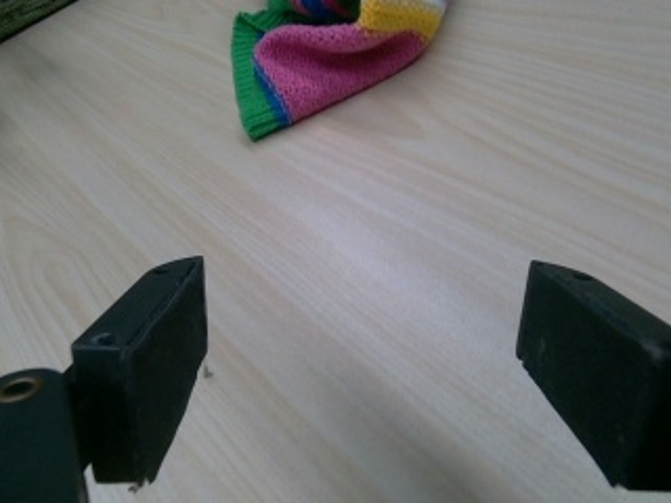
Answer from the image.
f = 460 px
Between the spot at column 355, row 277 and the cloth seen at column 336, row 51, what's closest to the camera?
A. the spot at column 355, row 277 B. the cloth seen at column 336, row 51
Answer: A.
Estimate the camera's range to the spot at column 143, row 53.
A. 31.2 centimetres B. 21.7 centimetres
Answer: A.
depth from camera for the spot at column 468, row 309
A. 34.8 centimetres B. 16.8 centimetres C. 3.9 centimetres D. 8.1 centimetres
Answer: B.
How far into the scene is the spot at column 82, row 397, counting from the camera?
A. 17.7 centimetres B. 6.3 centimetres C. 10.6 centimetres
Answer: B.
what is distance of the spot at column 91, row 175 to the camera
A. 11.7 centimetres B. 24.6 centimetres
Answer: B.
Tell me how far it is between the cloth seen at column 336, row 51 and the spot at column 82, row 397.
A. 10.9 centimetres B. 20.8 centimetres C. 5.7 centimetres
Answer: B.
